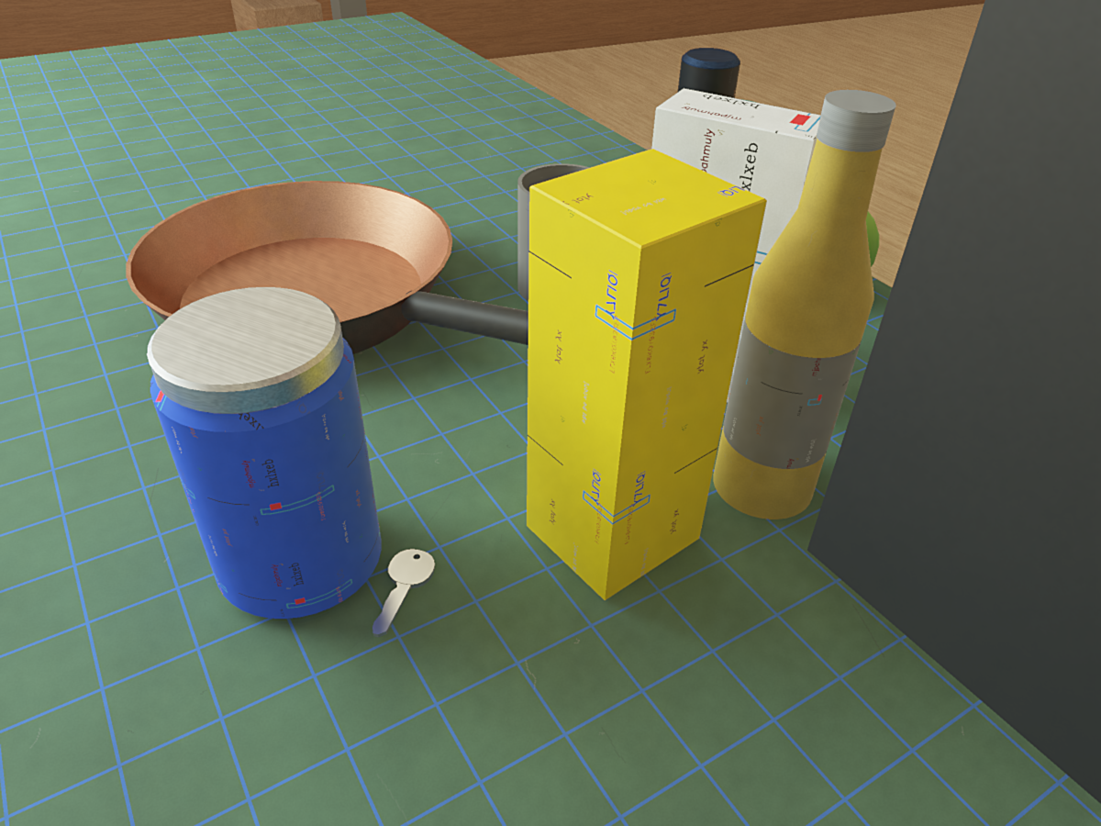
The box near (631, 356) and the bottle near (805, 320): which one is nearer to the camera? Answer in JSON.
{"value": "box"}
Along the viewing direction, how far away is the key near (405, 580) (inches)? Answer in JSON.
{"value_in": 17.3}
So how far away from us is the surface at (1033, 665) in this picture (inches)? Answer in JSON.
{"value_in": 9.0}
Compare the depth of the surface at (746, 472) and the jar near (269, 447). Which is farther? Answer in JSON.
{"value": "surface at (746, 472)"}
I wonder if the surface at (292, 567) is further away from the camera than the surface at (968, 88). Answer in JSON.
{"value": true}
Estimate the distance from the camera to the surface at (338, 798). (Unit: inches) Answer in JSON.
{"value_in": 13.8}
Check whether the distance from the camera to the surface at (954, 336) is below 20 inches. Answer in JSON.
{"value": true}
